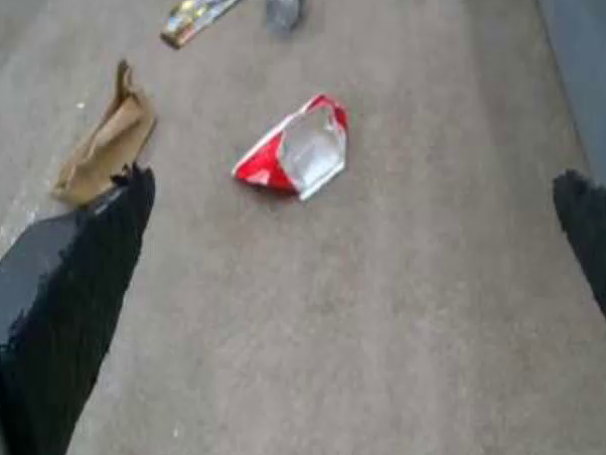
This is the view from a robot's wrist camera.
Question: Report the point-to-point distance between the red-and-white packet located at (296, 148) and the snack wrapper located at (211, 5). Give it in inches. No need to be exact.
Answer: ~15 in

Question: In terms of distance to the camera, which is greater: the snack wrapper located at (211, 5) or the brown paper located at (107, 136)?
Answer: the snack wrapper

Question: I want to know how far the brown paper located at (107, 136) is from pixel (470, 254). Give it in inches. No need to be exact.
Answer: ~18 in

